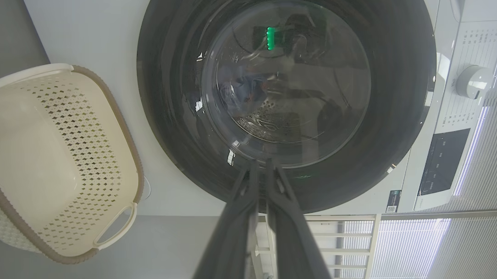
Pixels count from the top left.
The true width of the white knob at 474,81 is 2.1in.
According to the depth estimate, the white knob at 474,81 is 16.0in from the camera.
